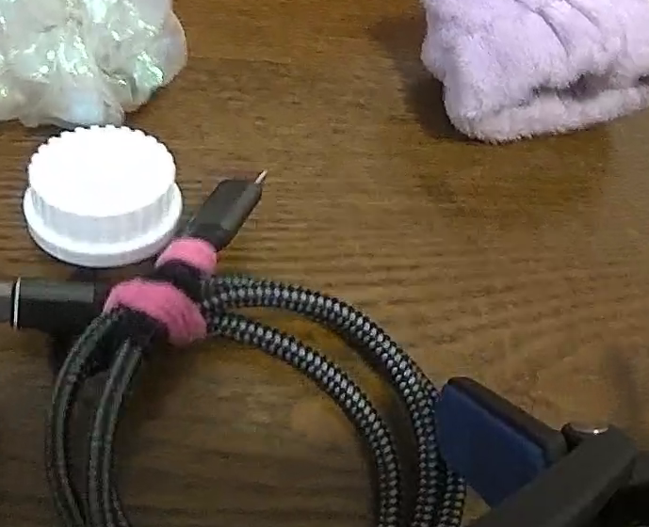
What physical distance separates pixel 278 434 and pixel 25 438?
58mm

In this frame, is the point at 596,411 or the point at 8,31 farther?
the point at 596,411

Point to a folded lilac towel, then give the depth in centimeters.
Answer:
[547, 41], 19.6 centimeters

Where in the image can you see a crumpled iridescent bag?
(76, 27)

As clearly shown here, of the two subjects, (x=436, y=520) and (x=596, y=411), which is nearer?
(x=436, y=520)

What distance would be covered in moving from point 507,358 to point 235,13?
15.6 centimetres

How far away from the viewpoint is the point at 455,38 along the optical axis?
209 millimetres

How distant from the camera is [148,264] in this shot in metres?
0.17

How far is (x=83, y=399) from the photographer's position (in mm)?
150

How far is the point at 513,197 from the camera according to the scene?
0.22m

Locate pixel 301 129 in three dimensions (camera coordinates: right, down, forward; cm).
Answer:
(-0.7, -4.2, 21.8)

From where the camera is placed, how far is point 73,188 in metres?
0.16

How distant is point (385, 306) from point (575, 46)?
96 mm

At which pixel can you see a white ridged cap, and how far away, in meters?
(102, 197), 0.158 meters

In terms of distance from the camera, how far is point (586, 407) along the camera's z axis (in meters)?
0.18

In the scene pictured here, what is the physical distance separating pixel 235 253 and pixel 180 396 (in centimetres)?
4.4

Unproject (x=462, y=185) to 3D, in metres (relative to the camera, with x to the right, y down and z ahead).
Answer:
(0.044, -0.024, 0.218)

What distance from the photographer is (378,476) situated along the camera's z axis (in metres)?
0.16

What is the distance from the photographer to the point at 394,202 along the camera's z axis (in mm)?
208

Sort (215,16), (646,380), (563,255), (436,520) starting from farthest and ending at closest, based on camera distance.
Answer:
(215,16) > (563,255) > (646,380) > (436,520)

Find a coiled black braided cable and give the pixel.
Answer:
(246, 437)
